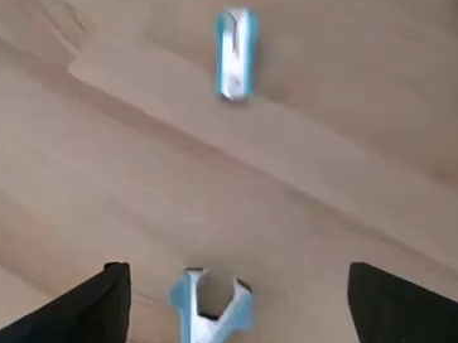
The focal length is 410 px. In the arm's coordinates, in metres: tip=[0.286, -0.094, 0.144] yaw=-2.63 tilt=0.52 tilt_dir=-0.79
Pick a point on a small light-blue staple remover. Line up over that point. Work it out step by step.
Small light-blue staple remover: at (208, 313)
Where the gripper would land: (260, 279)
Error right in the picture ≈ -0.034 m
Error up in the picture ≈ -0.021 m
Picture right, in the arm's axes = (cos(yaw), sin(yaw)) = (cos(-2.63), sin(-2.63)) = (-0.872, -0.490)
Picture up, in the arm's axes = (-sin(yaw), cos(yaw)) = (0.490, -0.872)
Move = error right · picture right + error up · picture up = -0.034 · (-0.872, -0.490) + (-0.021) · (0.490, -0.872) = (0.019, 0.035) m
Goal = tip + move = (0.286, -0.094) + (0.019, 0.035) = (0.305, -0.059) m
Distance to move = √(0.019² + 0.035²) = 0.040 m
Lined up already (within 0.02 m)? 0.040 ≥ 0.02, so no
